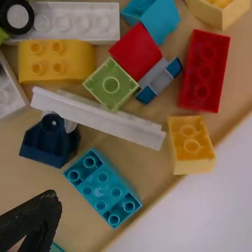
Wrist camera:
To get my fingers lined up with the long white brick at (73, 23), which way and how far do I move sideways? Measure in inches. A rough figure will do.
left: 3 inches
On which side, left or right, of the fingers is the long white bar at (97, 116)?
left
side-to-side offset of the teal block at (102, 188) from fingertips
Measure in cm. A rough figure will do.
left: 4 centimeters
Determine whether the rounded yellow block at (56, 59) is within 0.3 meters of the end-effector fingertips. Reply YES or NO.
YES
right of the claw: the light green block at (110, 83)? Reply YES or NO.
NO
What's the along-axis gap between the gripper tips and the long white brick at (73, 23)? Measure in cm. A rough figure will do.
approximately 12 centimeters
